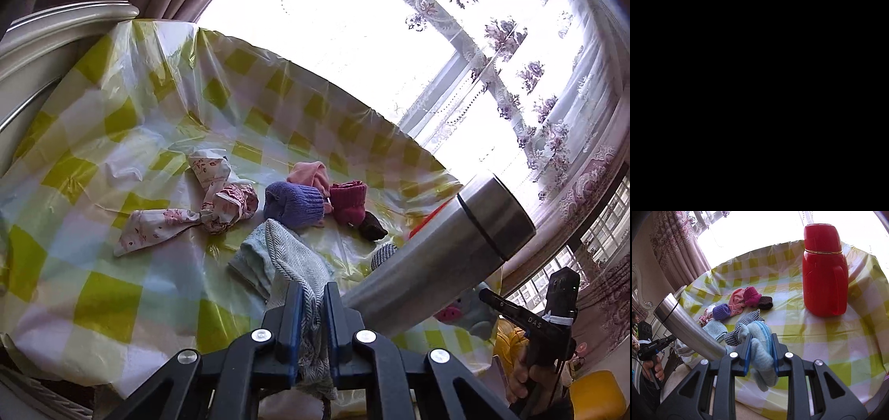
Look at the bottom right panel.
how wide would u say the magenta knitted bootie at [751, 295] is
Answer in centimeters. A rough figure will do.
6 centimeters
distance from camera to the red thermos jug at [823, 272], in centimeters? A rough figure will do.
16 centimeters
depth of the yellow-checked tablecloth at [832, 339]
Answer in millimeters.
178 millimeters
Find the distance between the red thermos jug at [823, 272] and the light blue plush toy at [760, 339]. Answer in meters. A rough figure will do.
0.17 meters
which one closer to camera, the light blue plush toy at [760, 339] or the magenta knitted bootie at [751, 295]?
The light blue plush toy
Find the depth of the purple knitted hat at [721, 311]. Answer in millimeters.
334 millimeters
